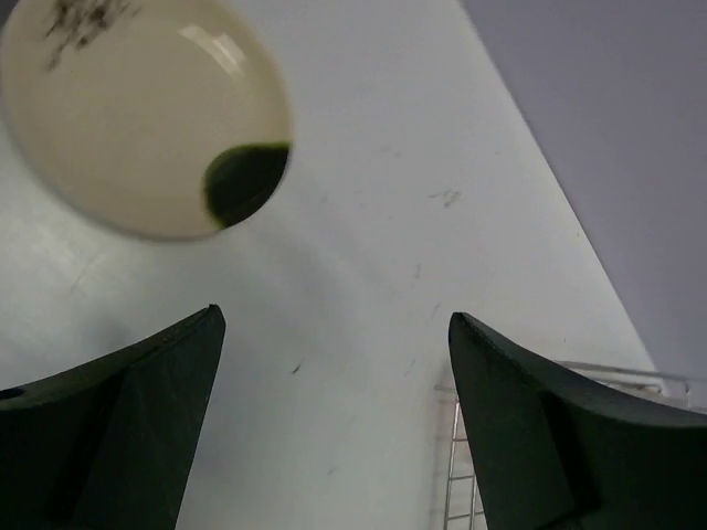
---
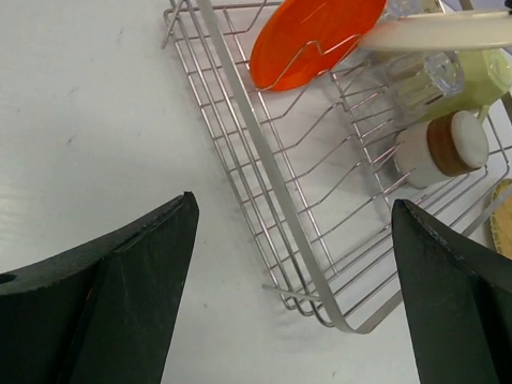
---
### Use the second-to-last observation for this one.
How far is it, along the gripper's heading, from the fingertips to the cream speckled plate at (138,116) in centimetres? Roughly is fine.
13cm.

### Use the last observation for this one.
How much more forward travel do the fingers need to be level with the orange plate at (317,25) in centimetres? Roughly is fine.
23cm.

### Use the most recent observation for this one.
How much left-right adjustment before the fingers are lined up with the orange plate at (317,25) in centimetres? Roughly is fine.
1cm to the right.

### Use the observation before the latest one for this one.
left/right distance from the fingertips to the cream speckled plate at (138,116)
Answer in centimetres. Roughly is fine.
11cm to the left.

